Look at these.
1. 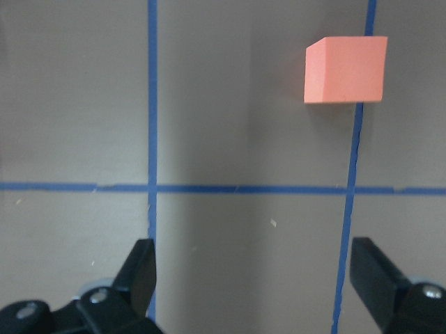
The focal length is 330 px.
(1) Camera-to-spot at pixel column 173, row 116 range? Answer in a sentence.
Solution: The depth is 37.2 centimeters.
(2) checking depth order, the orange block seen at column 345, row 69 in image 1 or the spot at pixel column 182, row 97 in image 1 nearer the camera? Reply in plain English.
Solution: Should be the orange block seen at column 345, row 69 in image 1.
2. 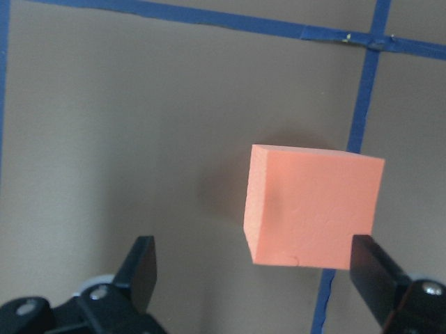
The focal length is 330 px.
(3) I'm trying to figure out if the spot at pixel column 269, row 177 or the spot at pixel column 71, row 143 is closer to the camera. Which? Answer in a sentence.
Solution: That would be the spot at pixel column 269, row 177.
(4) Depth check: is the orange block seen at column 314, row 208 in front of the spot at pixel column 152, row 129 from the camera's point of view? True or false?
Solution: true
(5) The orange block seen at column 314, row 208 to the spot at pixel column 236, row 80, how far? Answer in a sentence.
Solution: It's about 10.1 centimeters.
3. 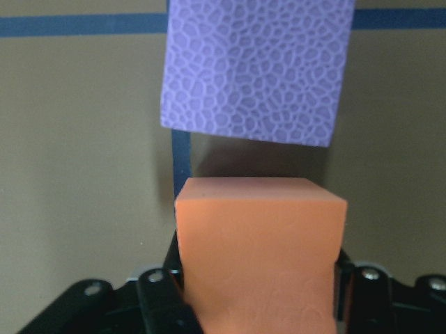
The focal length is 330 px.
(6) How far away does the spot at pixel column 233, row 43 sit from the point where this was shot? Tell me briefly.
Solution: Maybe 10.4 centimeters.
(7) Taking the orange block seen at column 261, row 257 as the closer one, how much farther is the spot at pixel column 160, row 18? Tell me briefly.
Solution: Just about 4.6 centimeters.
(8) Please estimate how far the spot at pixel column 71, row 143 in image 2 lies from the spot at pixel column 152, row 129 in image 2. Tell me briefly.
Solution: About 5.5 centimeters, straight-line.
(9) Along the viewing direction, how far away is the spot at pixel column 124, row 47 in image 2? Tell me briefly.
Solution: About 21.2 centimeters.
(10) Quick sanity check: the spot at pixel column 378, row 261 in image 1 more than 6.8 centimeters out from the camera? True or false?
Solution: true
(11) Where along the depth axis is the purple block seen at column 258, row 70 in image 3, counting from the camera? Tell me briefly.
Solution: About 10.6 centimeters.
